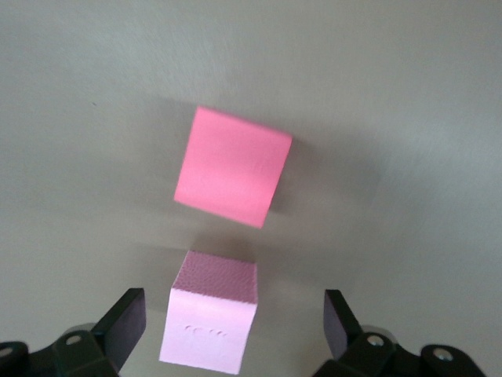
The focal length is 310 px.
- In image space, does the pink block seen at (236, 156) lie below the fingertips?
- No.
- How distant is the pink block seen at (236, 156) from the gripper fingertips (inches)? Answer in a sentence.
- Right now, the pink block seen at (236, 156) is 3.4in from the gripper tips.
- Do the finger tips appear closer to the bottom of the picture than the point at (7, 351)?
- No.
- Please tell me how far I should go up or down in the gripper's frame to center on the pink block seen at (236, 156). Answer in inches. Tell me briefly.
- It's 3.2in up in the gripper's frame.
